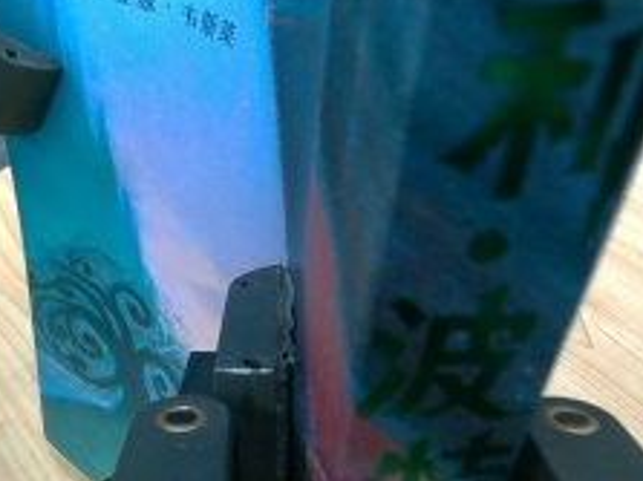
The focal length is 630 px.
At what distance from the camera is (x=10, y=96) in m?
0.147

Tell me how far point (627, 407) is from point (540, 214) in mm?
247

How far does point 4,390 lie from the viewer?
0.278 metres

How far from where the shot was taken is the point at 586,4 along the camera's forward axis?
0.035 meters

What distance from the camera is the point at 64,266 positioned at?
0.605 ft

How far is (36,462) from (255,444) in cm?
22.3

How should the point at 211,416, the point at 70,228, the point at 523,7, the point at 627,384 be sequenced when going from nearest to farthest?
the point at 523,7 → the point at 211,416 → the point at 70,228 → the point at 627,384

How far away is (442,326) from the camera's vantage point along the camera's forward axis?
0.155ft

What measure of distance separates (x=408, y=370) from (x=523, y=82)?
2.4 centimetres

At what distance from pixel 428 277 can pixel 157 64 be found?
101mm

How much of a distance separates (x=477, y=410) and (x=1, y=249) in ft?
1.126

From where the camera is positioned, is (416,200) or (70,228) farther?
(70,228)

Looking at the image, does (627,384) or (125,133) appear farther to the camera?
(627,384)

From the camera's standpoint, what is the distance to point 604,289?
0.292m

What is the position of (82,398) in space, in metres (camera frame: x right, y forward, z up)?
(-0.086, 0.216, -0.057)

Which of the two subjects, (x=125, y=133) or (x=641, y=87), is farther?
(x=125, y=133)

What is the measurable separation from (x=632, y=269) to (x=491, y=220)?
0.289m

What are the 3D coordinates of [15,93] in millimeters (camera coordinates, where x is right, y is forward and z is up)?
(-73, 146, 35)

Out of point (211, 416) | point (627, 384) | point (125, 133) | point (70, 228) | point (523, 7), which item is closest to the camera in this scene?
point (523, 7)

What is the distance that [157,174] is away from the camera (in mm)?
143

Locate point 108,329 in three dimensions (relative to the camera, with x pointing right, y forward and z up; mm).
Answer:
(-65, 185, -27)

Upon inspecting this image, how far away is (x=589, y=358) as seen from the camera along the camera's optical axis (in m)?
0.269

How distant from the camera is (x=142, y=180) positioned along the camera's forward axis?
147 mm
